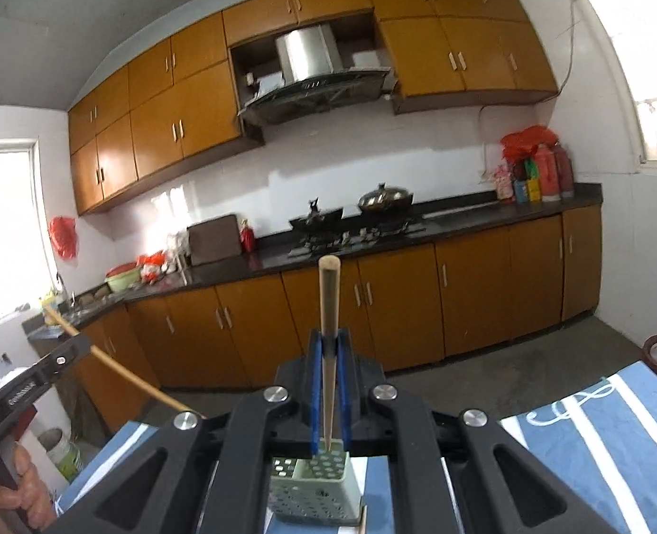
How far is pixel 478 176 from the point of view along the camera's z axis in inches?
67.61

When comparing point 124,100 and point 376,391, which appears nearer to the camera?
point 376,391

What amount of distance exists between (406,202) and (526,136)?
1.027m

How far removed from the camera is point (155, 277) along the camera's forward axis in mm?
1904

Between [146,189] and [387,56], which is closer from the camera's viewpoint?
[387,56]

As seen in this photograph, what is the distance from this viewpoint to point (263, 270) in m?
1.425

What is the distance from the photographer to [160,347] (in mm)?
1628

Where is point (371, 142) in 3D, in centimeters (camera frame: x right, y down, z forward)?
(27.5, -80.2, 174.7)

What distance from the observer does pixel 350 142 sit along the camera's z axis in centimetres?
176.1

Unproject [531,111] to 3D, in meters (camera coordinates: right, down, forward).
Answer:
(1.497, -1.144, 1.532)

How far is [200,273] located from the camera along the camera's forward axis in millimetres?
1676

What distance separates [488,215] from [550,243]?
39.7 cm

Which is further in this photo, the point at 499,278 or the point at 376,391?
the point at 499,278

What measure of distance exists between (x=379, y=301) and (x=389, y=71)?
1.179 m

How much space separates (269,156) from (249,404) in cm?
195.9

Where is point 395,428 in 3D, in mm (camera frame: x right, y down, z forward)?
(17, 41, 65)

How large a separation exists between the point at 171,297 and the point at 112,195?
3.119 feet

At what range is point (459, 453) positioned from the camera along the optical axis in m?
0.061

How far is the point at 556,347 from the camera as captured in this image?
1.249m

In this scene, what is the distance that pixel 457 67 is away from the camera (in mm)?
1237

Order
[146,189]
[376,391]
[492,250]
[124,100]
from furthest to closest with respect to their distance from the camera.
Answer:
[146,189], [124,100], [492,250], [376,391]

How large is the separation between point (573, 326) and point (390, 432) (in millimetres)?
2024

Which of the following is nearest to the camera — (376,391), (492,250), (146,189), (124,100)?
(376,391)
